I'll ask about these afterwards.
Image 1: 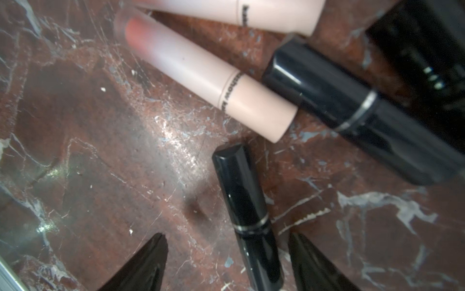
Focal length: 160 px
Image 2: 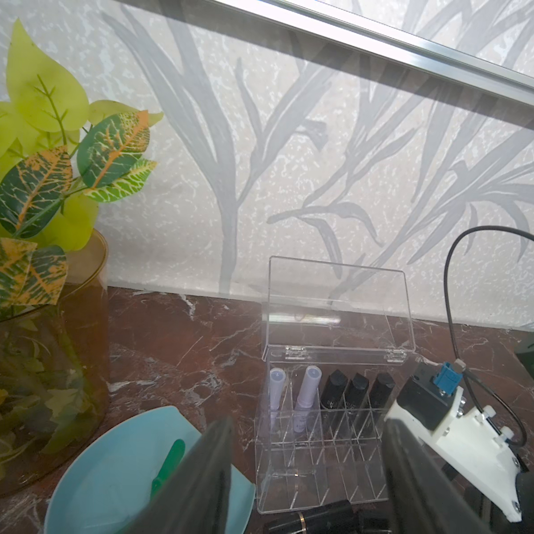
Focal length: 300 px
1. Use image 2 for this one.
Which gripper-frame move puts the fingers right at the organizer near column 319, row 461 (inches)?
0.6 inches to the right, then 8.8 inches down, then 5.1 inches forward
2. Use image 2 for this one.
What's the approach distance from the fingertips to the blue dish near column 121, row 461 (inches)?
about 4.1 inches
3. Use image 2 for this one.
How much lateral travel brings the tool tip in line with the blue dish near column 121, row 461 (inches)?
6.6 inches to the left
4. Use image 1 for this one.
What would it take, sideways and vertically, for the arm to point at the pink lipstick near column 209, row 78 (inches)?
0.3 inches to the left, then 3.2 inches up
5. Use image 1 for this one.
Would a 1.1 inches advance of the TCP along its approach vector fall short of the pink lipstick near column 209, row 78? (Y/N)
N
